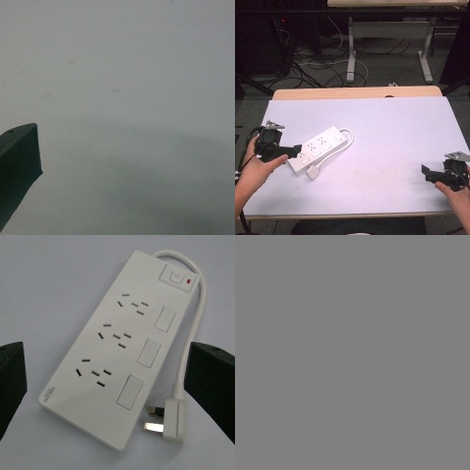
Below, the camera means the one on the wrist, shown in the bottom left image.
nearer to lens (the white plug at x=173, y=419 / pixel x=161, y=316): The white plug at x=173, y=419.
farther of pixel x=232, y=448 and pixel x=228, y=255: Pixel x=228, y=255.
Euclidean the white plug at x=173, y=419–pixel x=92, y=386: 0.074 m.
